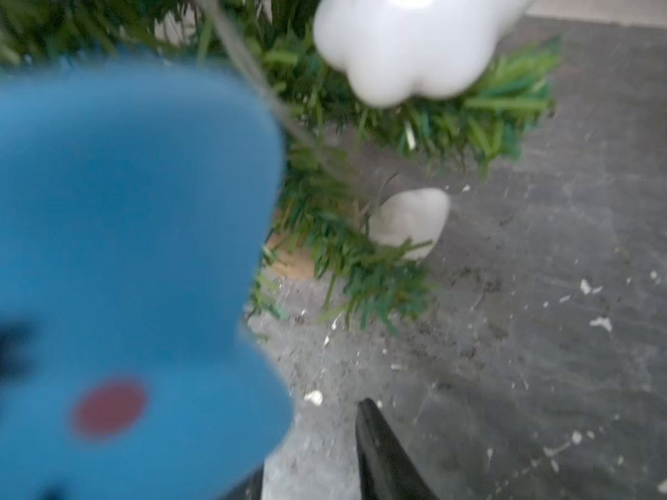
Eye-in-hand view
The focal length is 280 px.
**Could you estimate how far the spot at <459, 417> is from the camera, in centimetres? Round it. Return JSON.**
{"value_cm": 18}

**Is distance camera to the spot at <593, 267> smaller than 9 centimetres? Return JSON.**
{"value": false}

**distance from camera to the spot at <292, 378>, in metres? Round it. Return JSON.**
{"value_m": 0.21}

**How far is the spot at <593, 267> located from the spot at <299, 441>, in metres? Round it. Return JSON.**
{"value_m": 0.24}

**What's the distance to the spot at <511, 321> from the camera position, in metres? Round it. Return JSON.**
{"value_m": 0.21}

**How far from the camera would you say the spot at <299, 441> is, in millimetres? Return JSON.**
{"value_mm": 188}

